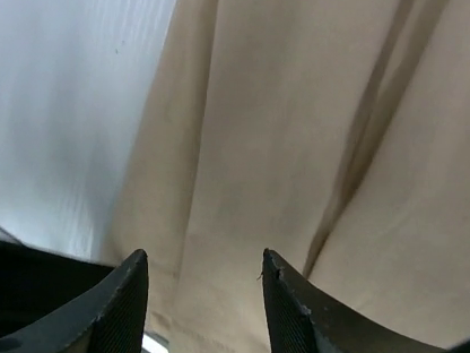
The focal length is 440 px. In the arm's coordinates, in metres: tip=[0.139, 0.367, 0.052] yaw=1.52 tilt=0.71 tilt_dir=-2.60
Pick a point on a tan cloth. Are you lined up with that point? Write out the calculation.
Tan cloth: at (358, 113)
Where the gripper would land if it went straight down: (239, 228)
Error right in the picture ~ 0.042 m
Error up in the picture ~ 0.047 m
Picture right, in the arm's axes = (cos(yaw), sin(yaw)) = (cos(1.52), sin(1.52)) = (0.051, 0.999)
Picture up, in the arm's axes = (-sin(yaw), cos(yaw)) = (-0.999, 0.051)
Move = error right * picture right + error up * picture up = 0.042 * (0.051, 0.999) + 0.047 * (-0.999, 0.051) = (-0.045, 0.044) m
New position = tip + move = (0.139, 0.367) + (-0.045, 0.044) = (0.094, 0.411) m
Length of the move = sqrt((-0.045)**2 + 0.044**2) = 0.063 m
Lined up (within 0.02 m)? 0.063 >= 0.02, so no
